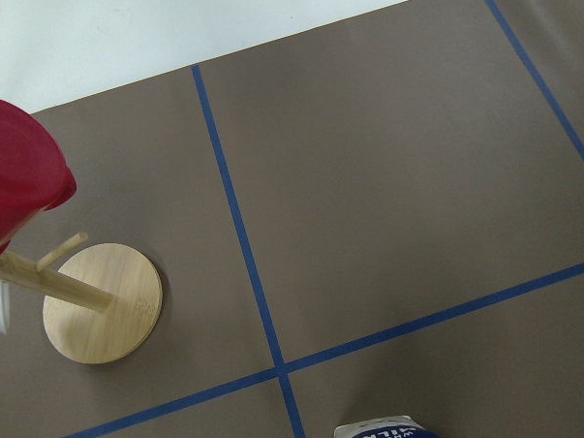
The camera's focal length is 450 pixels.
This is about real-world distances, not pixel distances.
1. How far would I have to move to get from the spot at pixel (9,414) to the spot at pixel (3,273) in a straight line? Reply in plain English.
They're about 222 millimetres apart.
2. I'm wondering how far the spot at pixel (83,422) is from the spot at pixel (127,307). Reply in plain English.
I get 118 millimetres.
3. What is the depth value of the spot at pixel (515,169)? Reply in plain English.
Close to 502 millimetres.
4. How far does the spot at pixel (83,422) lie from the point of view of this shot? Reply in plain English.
Its depth is about 450 millimetres.
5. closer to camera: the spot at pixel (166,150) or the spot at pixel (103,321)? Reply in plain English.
That's the spot at pixel (103,321).
